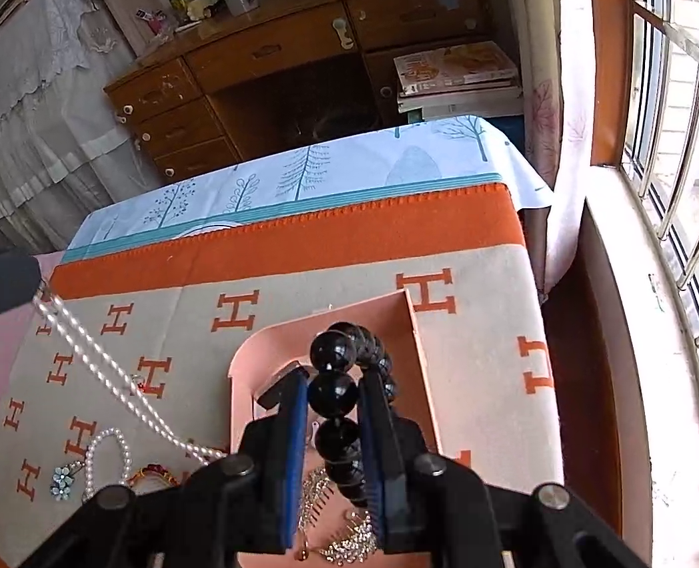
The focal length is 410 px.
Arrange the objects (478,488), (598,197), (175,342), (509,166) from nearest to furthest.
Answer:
(478,488), (175,342), (509,166), (598,197)

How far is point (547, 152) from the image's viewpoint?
0.631m

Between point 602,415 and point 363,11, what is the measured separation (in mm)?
1084

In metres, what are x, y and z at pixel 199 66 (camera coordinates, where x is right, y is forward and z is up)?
(-0.433, 1.016, 0.638)

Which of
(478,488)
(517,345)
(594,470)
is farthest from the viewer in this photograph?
(594,470)

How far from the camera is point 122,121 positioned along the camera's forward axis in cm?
116.1

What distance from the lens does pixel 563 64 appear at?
1.555 ft

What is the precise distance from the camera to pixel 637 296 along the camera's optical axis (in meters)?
0.608

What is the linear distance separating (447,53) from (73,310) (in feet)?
2.884

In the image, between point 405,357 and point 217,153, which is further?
point 217,153

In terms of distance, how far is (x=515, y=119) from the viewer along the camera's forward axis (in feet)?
2.442

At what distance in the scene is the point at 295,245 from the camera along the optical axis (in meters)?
0.402

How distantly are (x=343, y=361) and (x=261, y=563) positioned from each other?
178mm

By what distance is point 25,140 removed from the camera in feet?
3.764

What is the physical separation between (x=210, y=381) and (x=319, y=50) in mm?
944

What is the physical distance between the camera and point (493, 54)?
74.6 centimetres

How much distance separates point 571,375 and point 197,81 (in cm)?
127.5

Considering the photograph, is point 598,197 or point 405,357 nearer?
point 405,357

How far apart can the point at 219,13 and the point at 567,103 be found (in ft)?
3.993

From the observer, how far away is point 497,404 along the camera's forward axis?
0.826 feet

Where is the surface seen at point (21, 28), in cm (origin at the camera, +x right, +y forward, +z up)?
(-124.6, 94.4, 98.6)

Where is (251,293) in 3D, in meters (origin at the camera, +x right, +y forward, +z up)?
(-0.093, 0.381, -0.009)

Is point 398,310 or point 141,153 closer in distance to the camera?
point 398,310
